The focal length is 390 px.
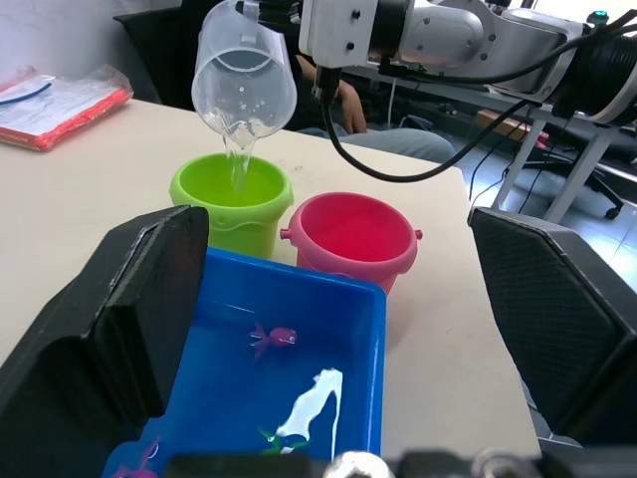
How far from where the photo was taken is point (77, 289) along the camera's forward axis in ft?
0.200

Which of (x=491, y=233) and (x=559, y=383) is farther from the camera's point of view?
(x=491, y=233)

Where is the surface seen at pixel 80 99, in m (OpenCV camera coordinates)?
(-0.408, -0.238, 0.662)

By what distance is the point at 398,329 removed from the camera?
379 millimetres

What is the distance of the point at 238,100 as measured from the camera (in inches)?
13.46

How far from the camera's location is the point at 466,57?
11.61 inches

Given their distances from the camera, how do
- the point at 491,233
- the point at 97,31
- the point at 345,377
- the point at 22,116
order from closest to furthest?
1. the point at 491,233
2. the point at 345,377
3. the point at 22,116
4. the point at 97,31

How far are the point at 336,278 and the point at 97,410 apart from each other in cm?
24.2

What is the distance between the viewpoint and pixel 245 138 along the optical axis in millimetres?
359

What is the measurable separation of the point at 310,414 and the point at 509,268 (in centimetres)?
23.3

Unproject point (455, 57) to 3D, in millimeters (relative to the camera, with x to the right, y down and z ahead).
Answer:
(103, -137, 295)

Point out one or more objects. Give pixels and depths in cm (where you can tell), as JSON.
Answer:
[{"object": "cup", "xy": [244, 75], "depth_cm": 33.3}, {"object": "green bucket", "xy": [231, 204]}]

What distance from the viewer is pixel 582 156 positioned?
1.090 m

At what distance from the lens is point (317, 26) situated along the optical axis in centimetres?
25.2

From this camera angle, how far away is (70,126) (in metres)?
0.600

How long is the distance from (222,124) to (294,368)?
0.717 ft

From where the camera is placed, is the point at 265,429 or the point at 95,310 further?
the point at 265,429

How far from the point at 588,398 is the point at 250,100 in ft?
1.082
